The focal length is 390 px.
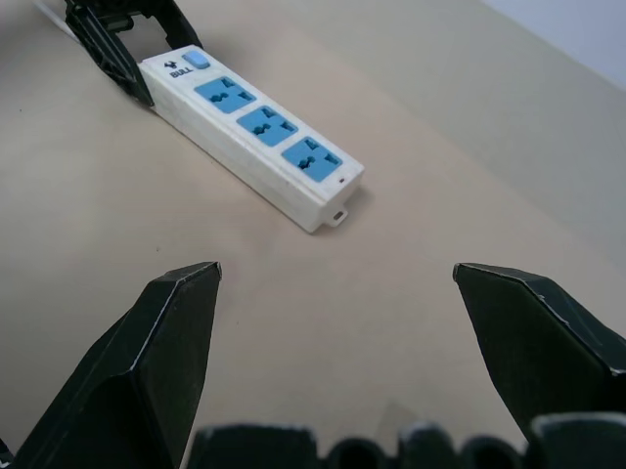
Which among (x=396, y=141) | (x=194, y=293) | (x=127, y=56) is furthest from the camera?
(x=396, y=141)

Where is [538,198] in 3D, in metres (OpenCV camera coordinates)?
(0.221, -0.035, 0.369)

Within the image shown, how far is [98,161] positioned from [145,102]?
0.06 metres

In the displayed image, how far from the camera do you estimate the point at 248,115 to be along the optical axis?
270 millimetres

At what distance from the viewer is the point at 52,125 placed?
260 mm

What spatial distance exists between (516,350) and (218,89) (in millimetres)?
260

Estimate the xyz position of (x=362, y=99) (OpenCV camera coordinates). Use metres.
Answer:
(0.053, -0.133, 0.377)

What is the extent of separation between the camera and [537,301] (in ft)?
0.23

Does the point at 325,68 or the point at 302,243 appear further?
the point at 325,68

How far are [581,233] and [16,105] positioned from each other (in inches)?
18.69

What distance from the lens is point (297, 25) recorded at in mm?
420

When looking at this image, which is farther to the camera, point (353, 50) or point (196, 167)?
point (353, 50)

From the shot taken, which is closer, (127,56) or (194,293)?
(194,293)

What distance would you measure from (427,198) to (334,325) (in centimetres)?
14.9

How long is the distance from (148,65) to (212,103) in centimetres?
5.4

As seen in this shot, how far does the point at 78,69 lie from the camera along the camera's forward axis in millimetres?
294

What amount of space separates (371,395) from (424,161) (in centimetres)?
21.8

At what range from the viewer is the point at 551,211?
0.36m

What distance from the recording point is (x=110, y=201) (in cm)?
23.9

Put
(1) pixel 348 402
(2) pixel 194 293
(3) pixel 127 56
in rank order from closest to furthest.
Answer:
(2) pixel 194 293 → (1) pixel 348 402 → (3) pixel 127 56

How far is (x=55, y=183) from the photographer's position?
0.24m

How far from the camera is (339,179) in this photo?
0.26m

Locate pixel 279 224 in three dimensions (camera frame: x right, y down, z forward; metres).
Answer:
(-0.020, -0.007, 0.266)
